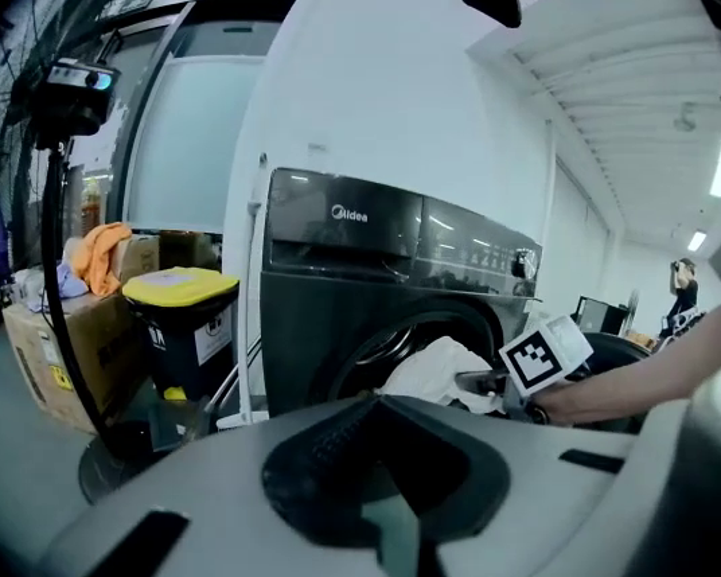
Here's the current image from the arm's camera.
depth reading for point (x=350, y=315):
28 cm
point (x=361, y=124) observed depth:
88 cm
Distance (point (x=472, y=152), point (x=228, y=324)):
169 cm
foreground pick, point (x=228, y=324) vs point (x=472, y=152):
point (x=228, y=324)
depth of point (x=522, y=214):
133 cm
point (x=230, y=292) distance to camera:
78 cm
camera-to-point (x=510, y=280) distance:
35 cm
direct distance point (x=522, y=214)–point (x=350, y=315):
181 cm
